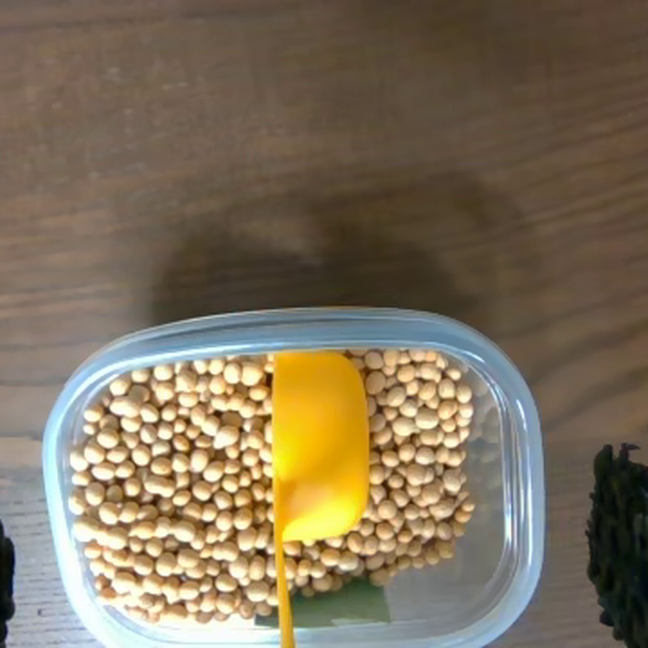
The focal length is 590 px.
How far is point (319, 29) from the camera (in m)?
0.236
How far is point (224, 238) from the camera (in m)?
0.250
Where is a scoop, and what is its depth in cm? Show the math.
Position in the image: (321, 431)
Edge pixels: (274, 499), (366, 499)
Size in the image = 366 - 274 = 92 px
Real size ~ 3.1 cm
Depth = focal length * real size / size in the image = 590 * 3.1 / 92 = 19.9 cm
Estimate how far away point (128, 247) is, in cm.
25.2
